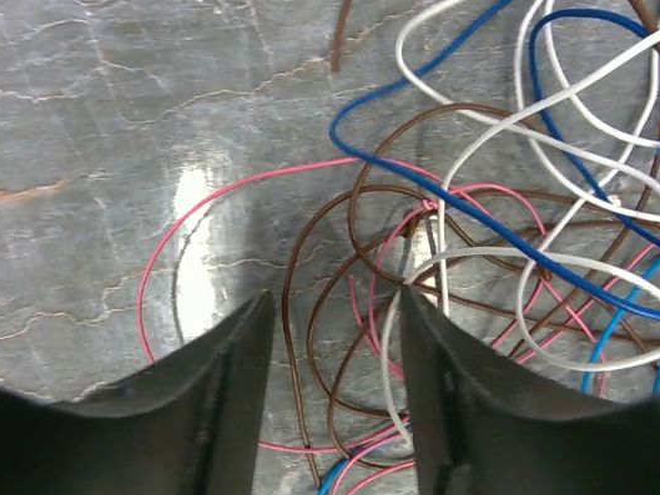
- the spot at <136, 163> camera range: 14.6 cm.
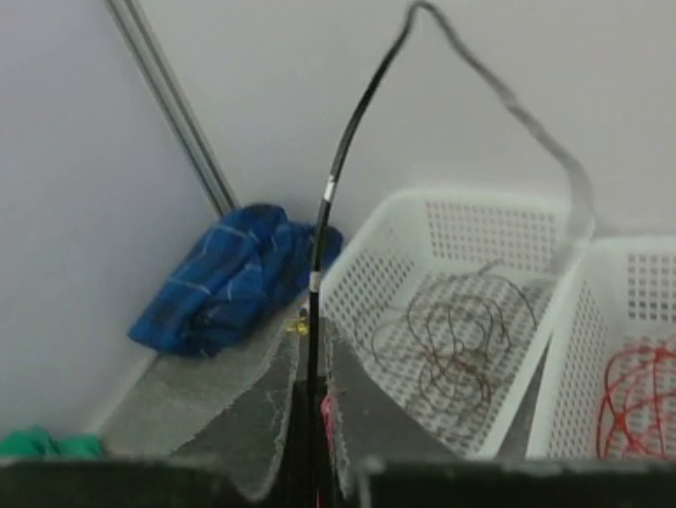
- the spot at <319, 356> camera range: 11.8 cm.
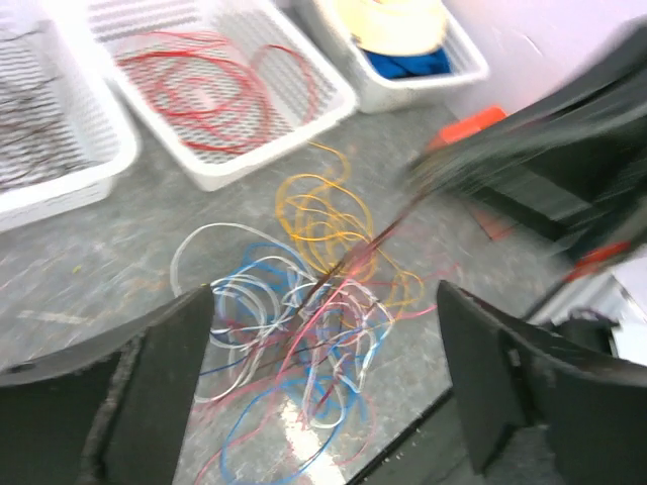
- the spot at <156, 154> camera range: 52.5 cm.
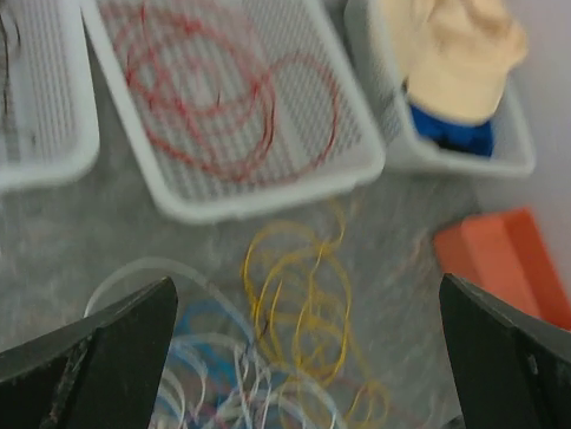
- the spot at <251, 271> camera range: 49.5 cm.
